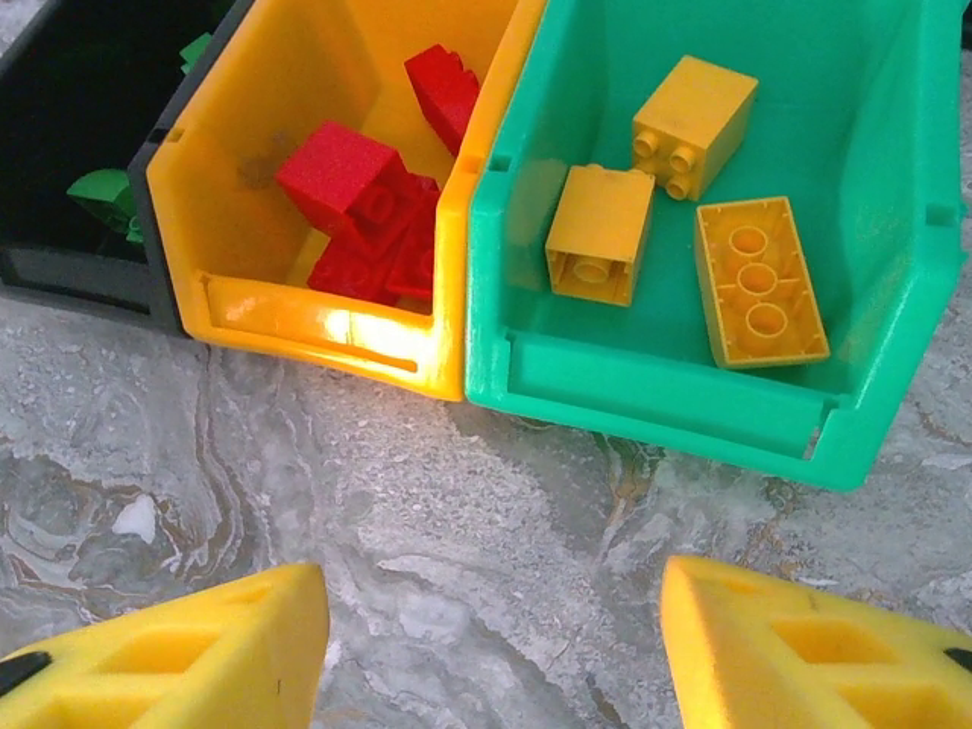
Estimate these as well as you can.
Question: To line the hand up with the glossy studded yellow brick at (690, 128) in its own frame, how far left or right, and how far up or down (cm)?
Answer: It's 7.5 cm right and 5.8 cm up in the gripper's frame.

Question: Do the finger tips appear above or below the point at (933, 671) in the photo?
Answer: In the photo, the finger tips are above the point at (933, 671).

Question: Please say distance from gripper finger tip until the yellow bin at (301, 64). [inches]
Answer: approx 9.6 in

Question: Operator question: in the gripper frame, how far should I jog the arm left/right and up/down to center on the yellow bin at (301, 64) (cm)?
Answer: To center the yellow bin at (301, 64) on the tool axis, the gripper moves 8.0 cm left and 8.1 cm up.

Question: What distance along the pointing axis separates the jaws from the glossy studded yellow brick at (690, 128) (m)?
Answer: That'd be 0.168 m.

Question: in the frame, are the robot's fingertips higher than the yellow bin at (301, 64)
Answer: No.

